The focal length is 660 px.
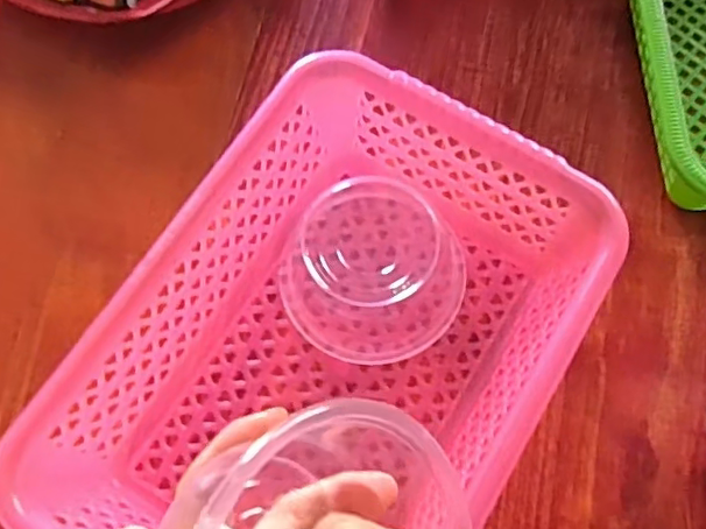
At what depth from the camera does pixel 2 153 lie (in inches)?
17.99

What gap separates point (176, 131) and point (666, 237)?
34.0 cm

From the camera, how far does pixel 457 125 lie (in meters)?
0.382

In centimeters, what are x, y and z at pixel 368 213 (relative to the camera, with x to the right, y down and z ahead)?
(1.2, -3.3, 43.7)

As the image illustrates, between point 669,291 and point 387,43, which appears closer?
point 669,291

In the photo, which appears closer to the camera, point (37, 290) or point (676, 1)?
point (37, 290)

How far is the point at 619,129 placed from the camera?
45.6 cm

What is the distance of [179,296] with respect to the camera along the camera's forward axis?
0.383 m

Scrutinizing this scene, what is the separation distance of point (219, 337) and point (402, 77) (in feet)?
0.632

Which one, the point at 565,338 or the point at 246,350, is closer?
the point at 565,338

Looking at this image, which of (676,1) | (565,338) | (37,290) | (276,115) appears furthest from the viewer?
(676,1)

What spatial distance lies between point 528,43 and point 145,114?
0.277 meters

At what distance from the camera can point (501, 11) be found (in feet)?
1.599

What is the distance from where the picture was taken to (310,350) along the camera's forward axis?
41.4 centimetres

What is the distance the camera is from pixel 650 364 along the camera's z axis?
40.1 centimetres

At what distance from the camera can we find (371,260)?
1.419ft

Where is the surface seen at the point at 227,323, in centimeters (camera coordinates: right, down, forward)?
(-7.6, 3.7, 42.2)

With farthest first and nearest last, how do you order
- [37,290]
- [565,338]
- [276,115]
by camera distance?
[37,290]
[276,115]
[565,338]

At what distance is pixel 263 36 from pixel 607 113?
254 mm

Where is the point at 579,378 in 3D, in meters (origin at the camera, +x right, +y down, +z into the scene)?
(0.142, 0.071, 0.401)

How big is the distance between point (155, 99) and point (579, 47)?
0.305 metres

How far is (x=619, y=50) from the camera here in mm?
475

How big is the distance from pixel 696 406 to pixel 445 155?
8.53 inches
